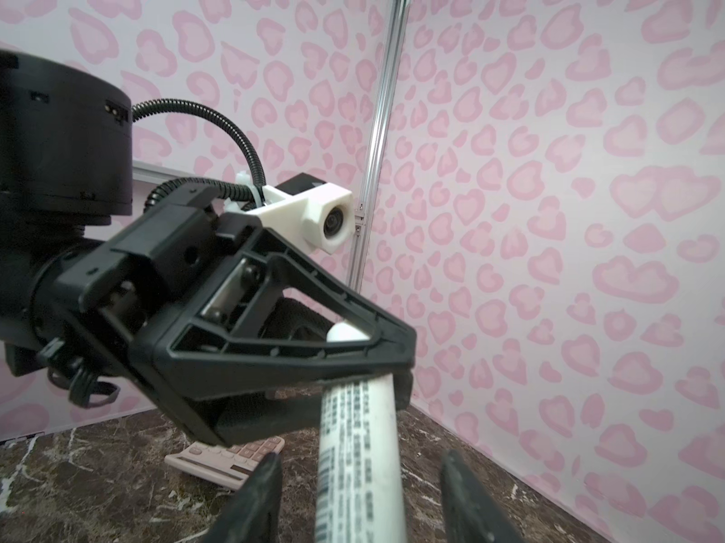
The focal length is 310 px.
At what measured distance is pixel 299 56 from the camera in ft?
2.257

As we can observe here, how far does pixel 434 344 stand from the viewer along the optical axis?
2.385 feet

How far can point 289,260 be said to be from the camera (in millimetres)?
125

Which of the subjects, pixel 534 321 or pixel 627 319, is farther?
pixel 534 321

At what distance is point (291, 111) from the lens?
0.701m

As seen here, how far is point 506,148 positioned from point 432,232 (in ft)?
0.747

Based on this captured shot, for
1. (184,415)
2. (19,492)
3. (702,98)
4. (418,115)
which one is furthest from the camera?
(418,115)

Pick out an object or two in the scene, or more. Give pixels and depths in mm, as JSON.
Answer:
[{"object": "pink calculator", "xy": [229, 458], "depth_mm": 439}, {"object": "white printed glue stick", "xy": [360, 447], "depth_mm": 90}]

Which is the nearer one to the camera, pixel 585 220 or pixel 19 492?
pixel 19 492

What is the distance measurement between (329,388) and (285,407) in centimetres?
2.9

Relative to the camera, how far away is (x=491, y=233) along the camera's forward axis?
0.647 meters

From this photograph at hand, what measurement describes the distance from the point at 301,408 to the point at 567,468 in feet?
2.033

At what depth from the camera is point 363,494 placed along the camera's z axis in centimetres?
8.1

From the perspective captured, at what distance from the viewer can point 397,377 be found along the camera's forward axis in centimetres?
12.2

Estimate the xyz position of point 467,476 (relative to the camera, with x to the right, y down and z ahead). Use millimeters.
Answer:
(27, 50, 80)

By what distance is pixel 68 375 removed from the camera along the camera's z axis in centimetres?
12.1

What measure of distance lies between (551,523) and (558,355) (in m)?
0.244

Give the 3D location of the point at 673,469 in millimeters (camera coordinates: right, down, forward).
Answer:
(449, 268, 442)
